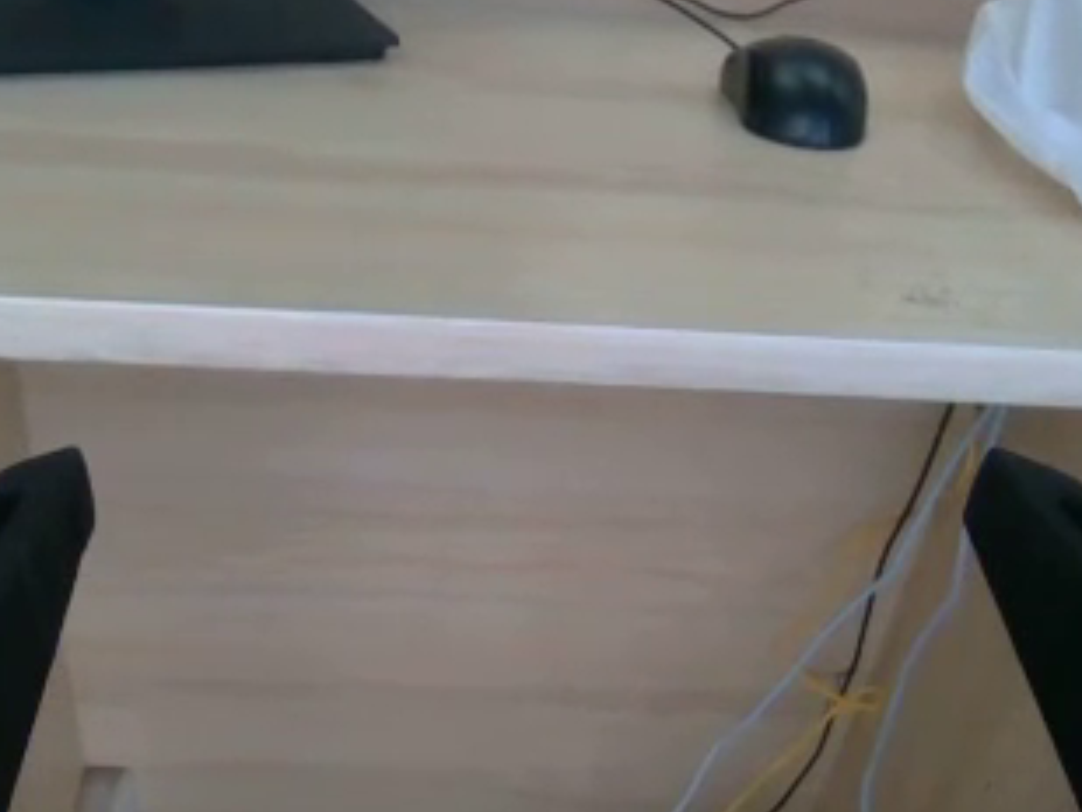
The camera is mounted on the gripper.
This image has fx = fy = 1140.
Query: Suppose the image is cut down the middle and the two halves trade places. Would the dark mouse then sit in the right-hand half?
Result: No
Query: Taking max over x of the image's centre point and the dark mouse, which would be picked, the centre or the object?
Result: The object
